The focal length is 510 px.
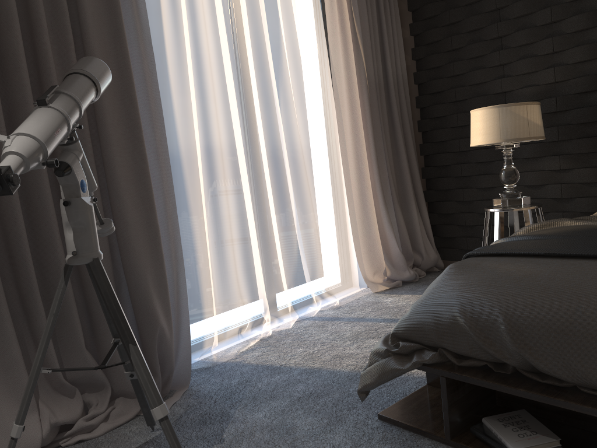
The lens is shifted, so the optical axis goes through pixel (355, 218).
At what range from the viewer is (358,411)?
2.00 m

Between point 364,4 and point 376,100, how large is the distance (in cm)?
72

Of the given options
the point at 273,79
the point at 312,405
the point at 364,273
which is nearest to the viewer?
the point at 312,405

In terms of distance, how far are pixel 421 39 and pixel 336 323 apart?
2459 millimetres

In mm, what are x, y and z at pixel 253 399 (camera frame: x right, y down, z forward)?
(-435, 774, 2203)

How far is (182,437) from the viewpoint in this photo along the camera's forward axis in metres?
1.93

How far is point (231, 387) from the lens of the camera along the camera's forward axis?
2351mm

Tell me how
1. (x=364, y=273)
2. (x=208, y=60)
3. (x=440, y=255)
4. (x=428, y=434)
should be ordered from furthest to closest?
(x=440, y=255)
(x=364, y=273)
(x=208, y=60)
(x=428, y=434)

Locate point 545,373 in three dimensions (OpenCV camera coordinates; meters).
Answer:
(0.54, 0.44, 1.46)

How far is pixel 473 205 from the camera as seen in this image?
4.11 metres

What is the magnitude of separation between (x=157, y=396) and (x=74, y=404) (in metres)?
0.76

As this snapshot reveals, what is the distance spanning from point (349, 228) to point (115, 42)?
2034 millimetres

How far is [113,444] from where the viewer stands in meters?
1.92

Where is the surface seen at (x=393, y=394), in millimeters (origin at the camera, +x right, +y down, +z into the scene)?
(158, 726, 2120)

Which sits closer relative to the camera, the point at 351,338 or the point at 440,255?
the point at 351,338

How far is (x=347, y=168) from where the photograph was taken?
375 centimetres

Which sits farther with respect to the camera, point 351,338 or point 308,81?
point 308,81

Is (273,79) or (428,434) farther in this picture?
(273,79)

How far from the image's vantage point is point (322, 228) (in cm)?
356

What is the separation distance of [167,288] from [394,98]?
8.27 feet

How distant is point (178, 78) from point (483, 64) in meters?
2.30

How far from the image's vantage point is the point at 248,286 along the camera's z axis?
9.80 ft

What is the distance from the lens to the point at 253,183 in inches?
120
